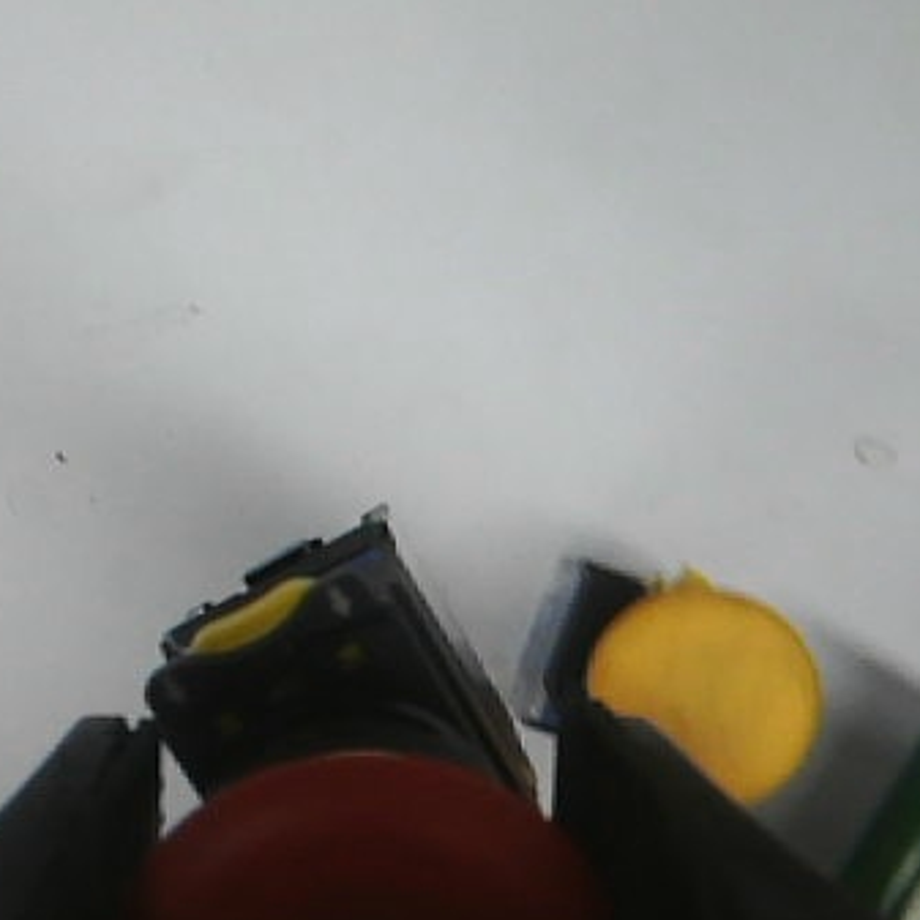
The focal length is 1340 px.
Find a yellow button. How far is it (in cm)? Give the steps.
Pixel: (700, 662)
Edges: (624, 611), (811, 744)
Span in the image = √((811 − 624)² + (744 − 611)²) = 229 px
Real span ≈ 3.7 cm
Distance = focal length × real span ÷ span in the image = 1340 × 3.7 ÷ 229 = 21.7 cm
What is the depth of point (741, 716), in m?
0.22
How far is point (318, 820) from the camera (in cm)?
9.9
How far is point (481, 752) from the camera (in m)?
0.14
